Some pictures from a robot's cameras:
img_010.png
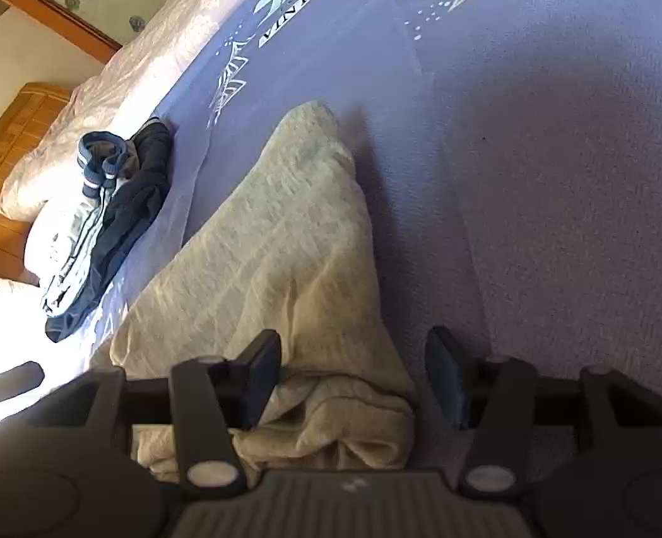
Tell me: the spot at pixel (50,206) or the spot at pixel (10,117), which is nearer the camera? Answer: Pretty sure it's the spot at pixel (50,206).
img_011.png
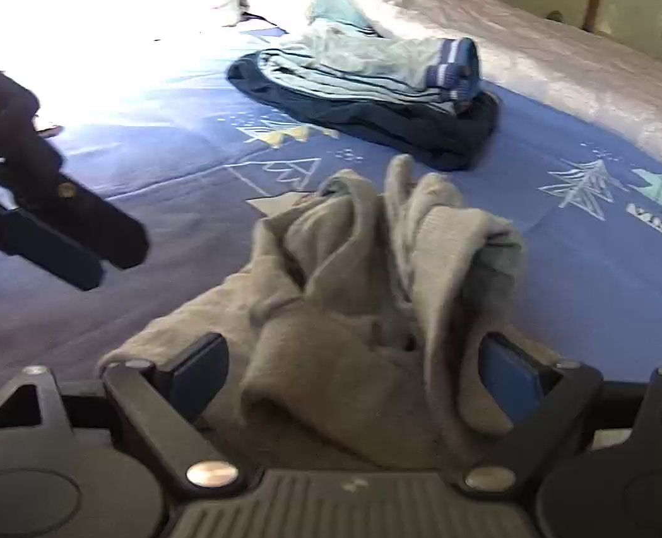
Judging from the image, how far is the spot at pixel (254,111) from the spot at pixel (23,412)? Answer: 48.1 cm or so.
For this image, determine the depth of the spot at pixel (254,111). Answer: Roughly 51.0 cm from the viewpoint.
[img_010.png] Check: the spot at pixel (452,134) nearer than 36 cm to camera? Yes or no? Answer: yes
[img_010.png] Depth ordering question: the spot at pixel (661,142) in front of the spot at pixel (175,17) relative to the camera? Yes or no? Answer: yes
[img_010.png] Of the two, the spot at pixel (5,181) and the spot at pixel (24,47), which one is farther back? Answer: The spot at pixel (24,47) sits farther back.
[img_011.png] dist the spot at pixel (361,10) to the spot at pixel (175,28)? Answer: About 50.0 cm apart.
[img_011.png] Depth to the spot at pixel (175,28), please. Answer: The spot at pixel (175,28) sits about 84.1 cm away.
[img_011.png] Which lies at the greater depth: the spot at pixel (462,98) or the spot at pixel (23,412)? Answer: I think the spot at pixel (462,98).
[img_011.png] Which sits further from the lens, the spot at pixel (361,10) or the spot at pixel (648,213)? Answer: The spot at pixel (361,10), I'd say.
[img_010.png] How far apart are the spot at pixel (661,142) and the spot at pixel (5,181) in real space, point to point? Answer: roughly 173.7 cm
